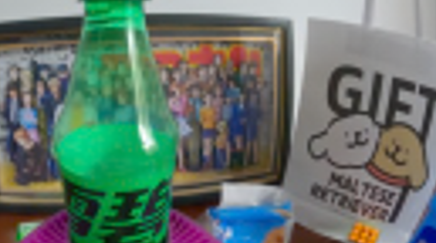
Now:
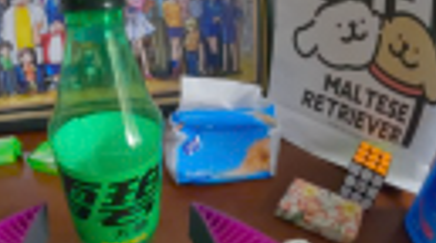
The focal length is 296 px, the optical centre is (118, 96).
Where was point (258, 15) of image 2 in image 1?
[277, 115]
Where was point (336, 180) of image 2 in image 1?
out of view
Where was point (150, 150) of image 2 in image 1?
moved
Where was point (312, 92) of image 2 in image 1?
[320, 186]
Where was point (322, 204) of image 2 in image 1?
out of view
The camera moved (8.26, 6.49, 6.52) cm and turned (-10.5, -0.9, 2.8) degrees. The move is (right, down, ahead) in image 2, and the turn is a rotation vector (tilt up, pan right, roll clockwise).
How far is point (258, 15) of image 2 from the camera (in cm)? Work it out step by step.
In image 1: (277, 115)
Lens distortion: too large to triangulate
Depth: about 45.4 cm
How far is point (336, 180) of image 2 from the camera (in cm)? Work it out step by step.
In image 1: out of view, so can't triangulate
Depth: about 29.6 cm
